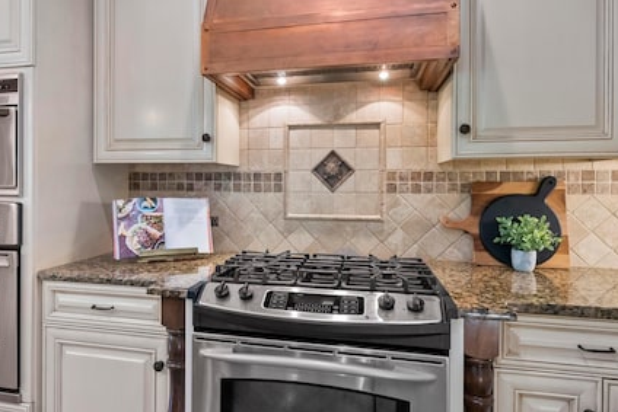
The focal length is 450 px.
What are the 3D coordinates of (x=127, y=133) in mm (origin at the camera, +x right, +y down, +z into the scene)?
(-841, -337, 2015)

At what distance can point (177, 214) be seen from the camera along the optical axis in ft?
6.90

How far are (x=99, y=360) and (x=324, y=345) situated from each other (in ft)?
2.96

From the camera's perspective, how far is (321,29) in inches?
61.8

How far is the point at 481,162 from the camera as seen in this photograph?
6.95 ft

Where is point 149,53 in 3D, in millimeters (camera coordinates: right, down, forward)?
(-724, -693, 1972)

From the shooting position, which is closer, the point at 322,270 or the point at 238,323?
the point at 238,323

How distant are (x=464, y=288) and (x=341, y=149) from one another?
91cm

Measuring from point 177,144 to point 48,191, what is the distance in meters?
0.57

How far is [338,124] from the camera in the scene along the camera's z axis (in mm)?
2221

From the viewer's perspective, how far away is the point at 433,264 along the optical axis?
2097 mm

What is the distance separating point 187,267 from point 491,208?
135 cm

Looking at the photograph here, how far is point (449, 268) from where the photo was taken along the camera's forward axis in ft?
6.55

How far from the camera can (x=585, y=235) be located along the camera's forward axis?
6.73 feet

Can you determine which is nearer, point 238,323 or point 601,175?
point 238,323

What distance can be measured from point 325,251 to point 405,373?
0.93 meters

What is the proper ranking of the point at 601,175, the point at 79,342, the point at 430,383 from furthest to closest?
the point at 601,175 → the point at 79,342 → the point at 430,383

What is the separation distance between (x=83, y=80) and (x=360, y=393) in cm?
175

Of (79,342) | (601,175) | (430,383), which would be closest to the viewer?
(430,383)

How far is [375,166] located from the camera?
7.24ft

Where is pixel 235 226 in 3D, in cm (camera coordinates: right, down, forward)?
(-38, 10, 230)

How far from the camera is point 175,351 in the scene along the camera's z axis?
1.56m

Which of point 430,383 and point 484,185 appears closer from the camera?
point 430,383
